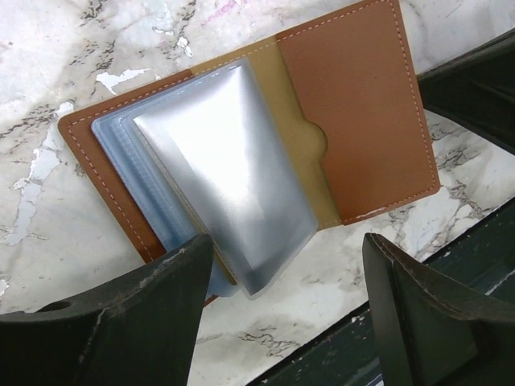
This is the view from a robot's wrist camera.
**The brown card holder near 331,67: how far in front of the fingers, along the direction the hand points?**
Around 7.0 centimeters

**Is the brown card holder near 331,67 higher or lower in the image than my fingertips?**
Higher

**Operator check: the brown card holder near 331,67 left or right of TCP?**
Right

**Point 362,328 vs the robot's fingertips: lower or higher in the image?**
Lower

